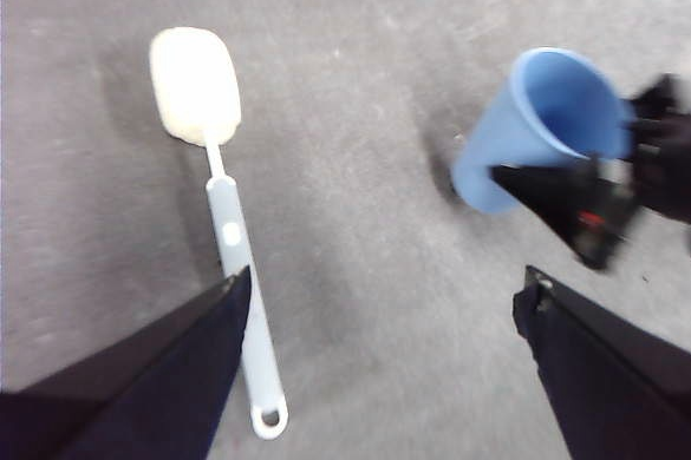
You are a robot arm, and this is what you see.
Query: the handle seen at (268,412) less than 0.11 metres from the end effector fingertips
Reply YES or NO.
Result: NO
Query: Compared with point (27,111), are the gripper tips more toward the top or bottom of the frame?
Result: bottom
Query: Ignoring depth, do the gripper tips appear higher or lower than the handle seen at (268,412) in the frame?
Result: higher
